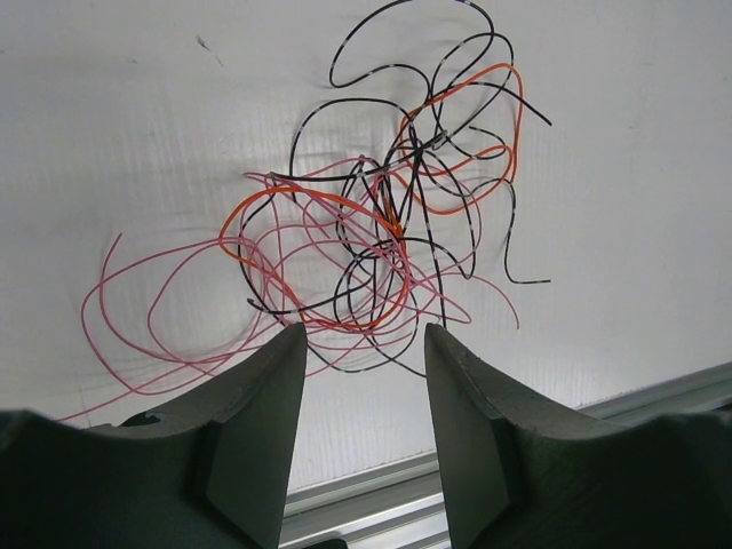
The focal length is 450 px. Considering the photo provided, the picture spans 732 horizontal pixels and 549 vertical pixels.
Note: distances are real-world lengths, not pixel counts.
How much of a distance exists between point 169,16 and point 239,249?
0.117 metres

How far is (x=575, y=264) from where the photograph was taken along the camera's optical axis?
1.082 feet

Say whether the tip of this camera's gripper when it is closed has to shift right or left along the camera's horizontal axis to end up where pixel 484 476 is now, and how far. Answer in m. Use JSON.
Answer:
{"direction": "right", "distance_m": 0.023}

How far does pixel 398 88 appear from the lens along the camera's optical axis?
9.96 inches

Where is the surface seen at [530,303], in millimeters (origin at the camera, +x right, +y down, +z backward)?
(129, 13, -326)

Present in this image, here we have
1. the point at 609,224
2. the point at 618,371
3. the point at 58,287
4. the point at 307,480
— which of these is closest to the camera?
the point at 58,287

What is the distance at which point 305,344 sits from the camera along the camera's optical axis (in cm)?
14.9

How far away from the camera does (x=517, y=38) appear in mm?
268

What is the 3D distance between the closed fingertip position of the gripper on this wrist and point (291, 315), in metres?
0.124

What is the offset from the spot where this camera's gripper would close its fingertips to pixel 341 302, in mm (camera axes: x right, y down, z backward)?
(-8, -6, -127)

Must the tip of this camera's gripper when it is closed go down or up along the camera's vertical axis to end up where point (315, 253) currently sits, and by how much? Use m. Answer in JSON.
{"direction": "up", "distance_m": 0.036}

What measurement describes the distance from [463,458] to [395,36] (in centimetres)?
23.4

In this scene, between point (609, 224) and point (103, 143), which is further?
point (609, 224)

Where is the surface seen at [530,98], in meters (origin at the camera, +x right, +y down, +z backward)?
(0.113, -0.121, -0.282)

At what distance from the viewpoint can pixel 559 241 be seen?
0.320 metres

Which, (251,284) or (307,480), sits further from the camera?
(307,480)

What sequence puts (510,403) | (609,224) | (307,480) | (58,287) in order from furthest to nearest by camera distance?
1. (609,224)
2. (307,480)
3. (58,287)
4. (510,403)

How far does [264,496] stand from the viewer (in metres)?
0.094

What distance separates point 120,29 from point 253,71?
0.061 m

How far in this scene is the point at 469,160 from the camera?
0.916 feet

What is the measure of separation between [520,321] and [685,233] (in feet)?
0.566

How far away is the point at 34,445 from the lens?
0.036 m

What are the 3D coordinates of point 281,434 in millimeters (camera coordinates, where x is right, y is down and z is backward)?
(-18, 37, -110)

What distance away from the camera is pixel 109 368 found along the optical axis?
0.242 metres

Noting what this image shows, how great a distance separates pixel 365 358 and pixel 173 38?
20.8cm

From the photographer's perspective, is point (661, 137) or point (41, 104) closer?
point (41, 104)

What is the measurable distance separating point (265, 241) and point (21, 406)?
153mm
